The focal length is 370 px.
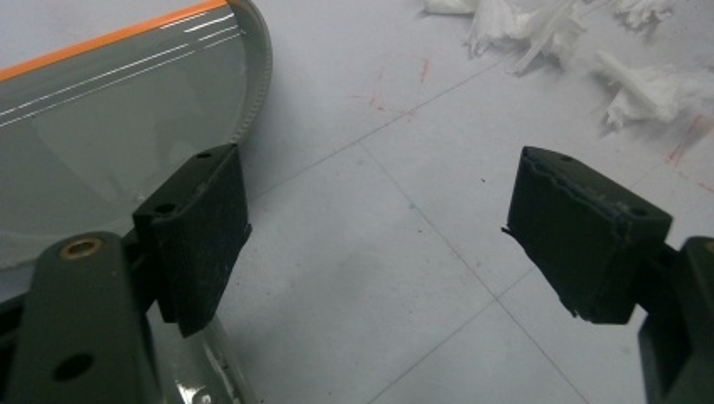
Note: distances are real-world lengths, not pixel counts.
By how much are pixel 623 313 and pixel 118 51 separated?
246 mm

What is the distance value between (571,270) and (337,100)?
139 mm

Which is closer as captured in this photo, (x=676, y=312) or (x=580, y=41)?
(x=676, y=312)

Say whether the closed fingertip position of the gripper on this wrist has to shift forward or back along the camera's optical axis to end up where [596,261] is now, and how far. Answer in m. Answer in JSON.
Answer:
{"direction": "back", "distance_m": 0.033}

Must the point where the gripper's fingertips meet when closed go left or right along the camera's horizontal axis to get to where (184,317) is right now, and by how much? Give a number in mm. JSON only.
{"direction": "left", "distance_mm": 42}

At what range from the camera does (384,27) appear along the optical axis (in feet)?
0.712

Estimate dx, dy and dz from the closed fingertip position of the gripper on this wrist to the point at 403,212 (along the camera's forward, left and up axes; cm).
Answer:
(5.1, -1.5, -0.9)

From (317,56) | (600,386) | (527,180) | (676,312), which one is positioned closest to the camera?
(676,312)

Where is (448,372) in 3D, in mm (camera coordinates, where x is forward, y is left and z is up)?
(128, -32, -60)

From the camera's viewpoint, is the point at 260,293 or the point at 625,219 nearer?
the point at 625,219

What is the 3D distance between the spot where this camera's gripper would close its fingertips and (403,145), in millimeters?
74

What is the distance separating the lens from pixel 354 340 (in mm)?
133

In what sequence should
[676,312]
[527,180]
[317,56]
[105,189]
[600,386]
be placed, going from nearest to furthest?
[676,312]
[527,180]
[600,386]
[105,189]
[317,56]

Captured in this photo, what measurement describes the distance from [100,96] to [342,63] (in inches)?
4.98

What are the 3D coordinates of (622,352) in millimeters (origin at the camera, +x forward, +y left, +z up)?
(132, -97, -55)

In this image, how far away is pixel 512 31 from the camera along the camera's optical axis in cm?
21.3

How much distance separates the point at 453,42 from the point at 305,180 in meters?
0.124

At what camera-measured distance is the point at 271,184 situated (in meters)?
0.164

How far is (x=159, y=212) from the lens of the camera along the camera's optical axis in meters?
0.071

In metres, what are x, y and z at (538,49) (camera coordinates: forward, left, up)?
(0.207, -0.103, 0.087)

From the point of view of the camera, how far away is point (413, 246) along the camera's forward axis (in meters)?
0.151

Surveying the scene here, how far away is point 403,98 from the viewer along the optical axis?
0.190 meters

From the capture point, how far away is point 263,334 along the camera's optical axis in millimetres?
134

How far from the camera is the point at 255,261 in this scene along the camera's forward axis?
0.147 metres

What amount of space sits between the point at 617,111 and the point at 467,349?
0.144 metres

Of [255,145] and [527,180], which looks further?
[255,145]
